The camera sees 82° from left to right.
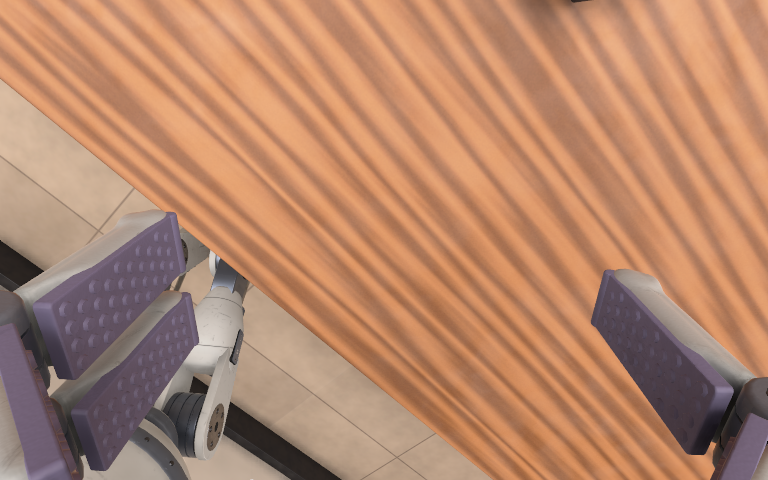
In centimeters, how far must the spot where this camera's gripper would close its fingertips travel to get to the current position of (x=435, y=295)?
30.8

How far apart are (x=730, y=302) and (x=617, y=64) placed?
0.862 ft

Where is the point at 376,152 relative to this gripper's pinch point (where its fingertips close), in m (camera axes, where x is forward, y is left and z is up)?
(0.242, 0.008, 0.088)

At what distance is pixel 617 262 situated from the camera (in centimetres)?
41.2

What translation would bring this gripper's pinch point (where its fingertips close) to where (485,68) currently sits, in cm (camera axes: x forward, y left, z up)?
(21.1, -7.6, 14.6)

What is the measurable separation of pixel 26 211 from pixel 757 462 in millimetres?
1723

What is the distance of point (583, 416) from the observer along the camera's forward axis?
0.496 metres

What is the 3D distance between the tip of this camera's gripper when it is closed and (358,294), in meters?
0.308

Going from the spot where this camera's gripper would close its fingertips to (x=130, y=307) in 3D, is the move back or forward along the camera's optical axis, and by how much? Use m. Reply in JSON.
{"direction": "back", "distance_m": 0.027}

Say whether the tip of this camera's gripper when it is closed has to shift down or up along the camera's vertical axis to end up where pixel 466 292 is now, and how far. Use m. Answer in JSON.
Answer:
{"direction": "down", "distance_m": 0.037}

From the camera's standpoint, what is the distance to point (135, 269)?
10.5 centimetres

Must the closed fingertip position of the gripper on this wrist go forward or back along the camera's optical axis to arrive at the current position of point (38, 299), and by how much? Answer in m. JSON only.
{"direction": "back", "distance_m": 0.050}

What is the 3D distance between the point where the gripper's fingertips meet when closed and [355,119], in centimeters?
25.8

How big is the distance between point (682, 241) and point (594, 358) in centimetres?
14.5

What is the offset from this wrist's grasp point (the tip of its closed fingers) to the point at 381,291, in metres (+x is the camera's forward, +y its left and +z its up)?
(0.302, 0.005, -0.036)

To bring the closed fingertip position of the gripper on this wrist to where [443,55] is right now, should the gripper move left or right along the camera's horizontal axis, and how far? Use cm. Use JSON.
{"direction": "right", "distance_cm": 4.3}

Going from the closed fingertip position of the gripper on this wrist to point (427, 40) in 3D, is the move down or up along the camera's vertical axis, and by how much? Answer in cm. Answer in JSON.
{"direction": "up", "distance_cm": 16.5}

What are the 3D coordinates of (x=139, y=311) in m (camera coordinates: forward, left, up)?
(0.108, 0.060, -0.017)

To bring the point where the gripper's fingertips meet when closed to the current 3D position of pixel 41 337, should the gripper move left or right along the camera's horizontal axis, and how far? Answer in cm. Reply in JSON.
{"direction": "left", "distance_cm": 7.0}

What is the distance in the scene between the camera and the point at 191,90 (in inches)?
14.07
